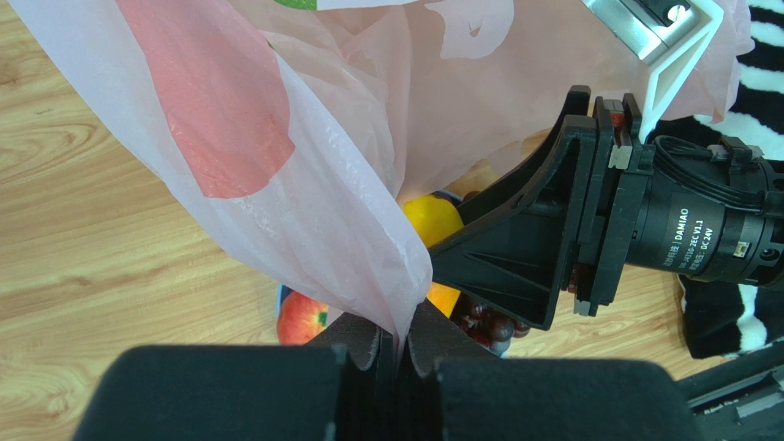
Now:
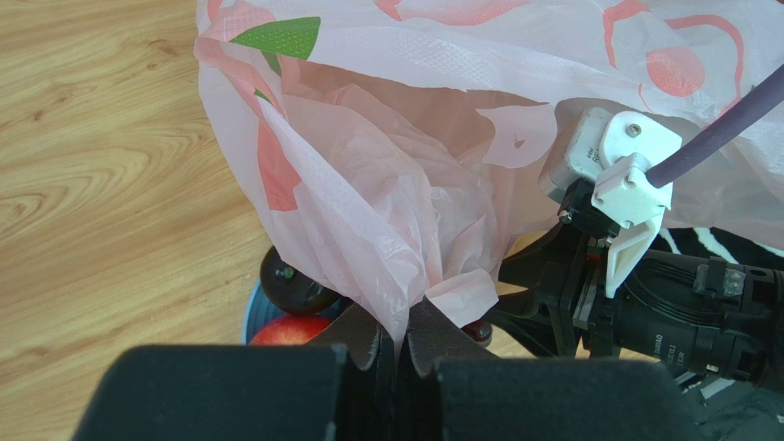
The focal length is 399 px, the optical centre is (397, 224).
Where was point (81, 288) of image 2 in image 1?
[123, 225]
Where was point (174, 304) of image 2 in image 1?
[212, 252]
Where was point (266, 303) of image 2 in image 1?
hidden
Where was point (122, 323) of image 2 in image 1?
[161, 265]
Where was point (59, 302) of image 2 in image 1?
[102, 236]
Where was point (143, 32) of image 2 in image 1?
out of view
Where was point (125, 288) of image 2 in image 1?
[166, 230]
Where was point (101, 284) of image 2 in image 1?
[144, 223]
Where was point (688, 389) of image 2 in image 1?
[724, 405]
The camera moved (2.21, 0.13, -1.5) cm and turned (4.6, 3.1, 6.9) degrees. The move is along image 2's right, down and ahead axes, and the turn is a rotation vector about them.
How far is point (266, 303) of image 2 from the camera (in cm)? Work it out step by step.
Match in image 1: hidden, so can't triangulate
Estimated depth: about 32.7 cm
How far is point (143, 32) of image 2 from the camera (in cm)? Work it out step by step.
Match in image 1: out of view, so can't triangulate
Estimated depth: about 34.4 cm
